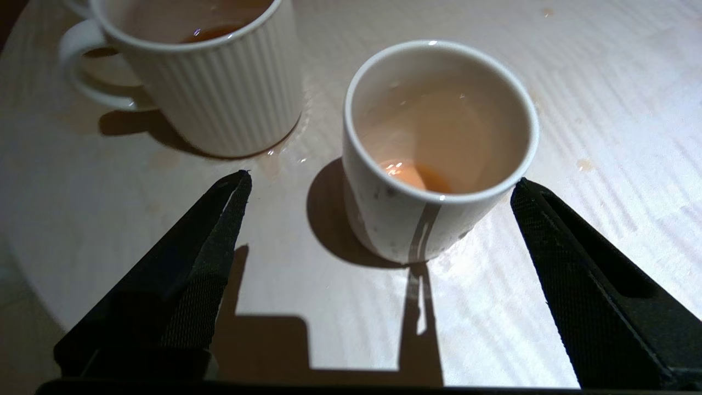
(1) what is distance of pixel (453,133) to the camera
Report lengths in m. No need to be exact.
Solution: ~0.20 m.
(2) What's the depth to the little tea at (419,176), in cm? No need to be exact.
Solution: ~23 cm.
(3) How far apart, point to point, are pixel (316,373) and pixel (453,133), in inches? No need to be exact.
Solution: ~6 in.
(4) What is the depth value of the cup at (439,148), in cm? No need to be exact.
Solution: ~21 cm.
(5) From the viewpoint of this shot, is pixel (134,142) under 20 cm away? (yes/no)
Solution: No.
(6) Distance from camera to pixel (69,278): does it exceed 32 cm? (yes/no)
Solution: No.
